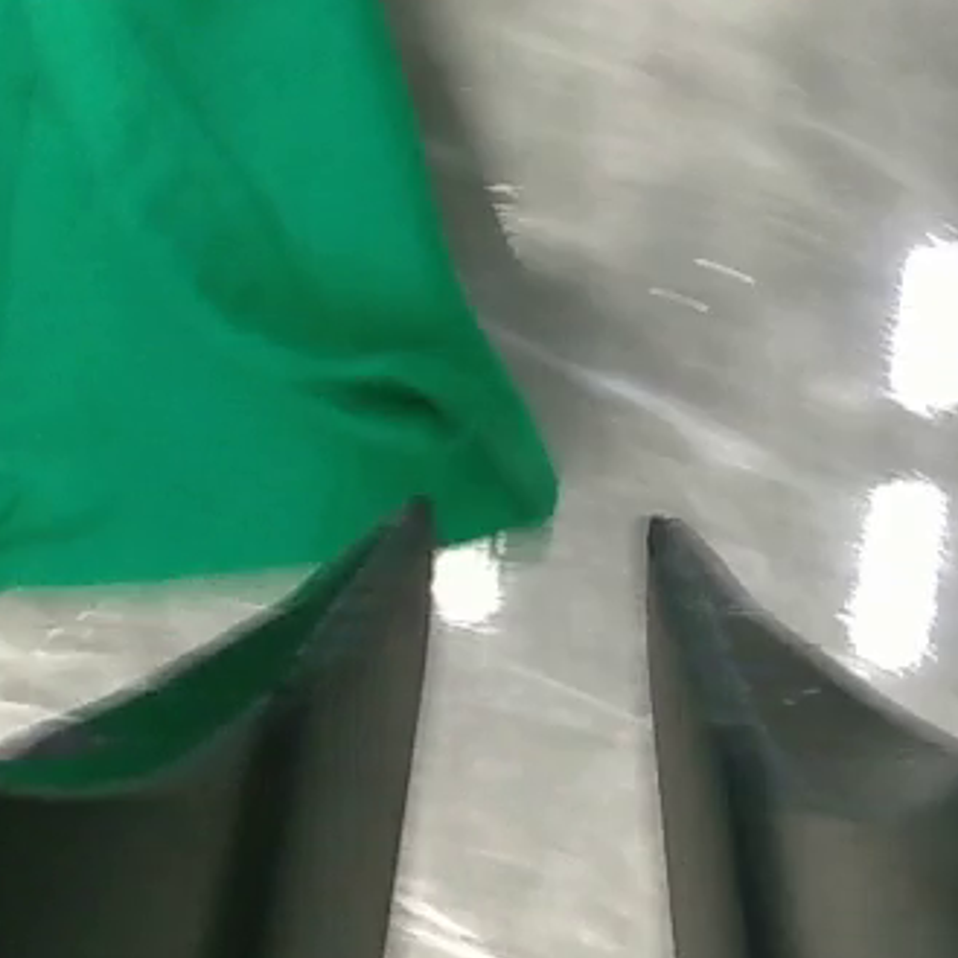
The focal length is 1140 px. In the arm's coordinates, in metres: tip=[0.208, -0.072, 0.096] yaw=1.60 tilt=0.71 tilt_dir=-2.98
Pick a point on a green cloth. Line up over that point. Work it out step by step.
Green cloth: pixel (53, 275)
Going straight down, the gripper lands at: (606, 415)
Gap right in the picture ≈ -0.117 m
Gap up in the picture ≈ 0.027 m
Picture right, in the arm's axes = (cos(yaw), sin(yaw)) = (cos(1.60), sin(1.60)) = (-0.029, 1.000)
Picture up, in the arm's axes = (-sin(yaw), cos(yaw)) = (-1.000, -0.029)
Move = gap right × picture right + gap up × picture up = -0.117 × (-0.029, 1.000) + 0.027 × (-1.000, -0.029) = (-0.024, -0.118) m
Goal = tip + move = (0.208, -0.072) + (-0.024, -0.118) = (0.184, -0.190) m
Distance to move = √((-0.024)² + (-0.118)²) = 0.120 m
Already lined up (within 0.02 m)? 0.120 ≥ 0.02, so no
